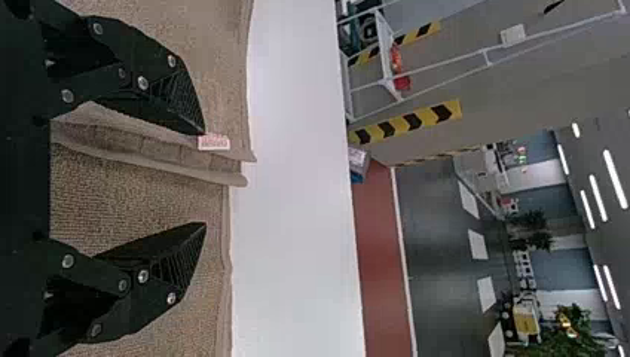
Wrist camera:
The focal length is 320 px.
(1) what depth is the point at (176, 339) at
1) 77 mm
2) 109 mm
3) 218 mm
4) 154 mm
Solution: 3
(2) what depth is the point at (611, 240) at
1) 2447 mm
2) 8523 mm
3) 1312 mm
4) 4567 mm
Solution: 2
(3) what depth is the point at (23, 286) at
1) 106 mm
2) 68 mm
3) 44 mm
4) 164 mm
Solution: 1
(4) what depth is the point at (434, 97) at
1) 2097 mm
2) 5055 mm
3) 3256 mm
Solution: 1
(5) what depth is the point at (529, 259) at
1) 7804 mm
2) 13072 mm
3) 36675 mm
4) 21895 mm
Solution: 2
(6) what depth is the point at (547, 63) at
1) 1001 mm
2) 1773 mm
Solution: 2
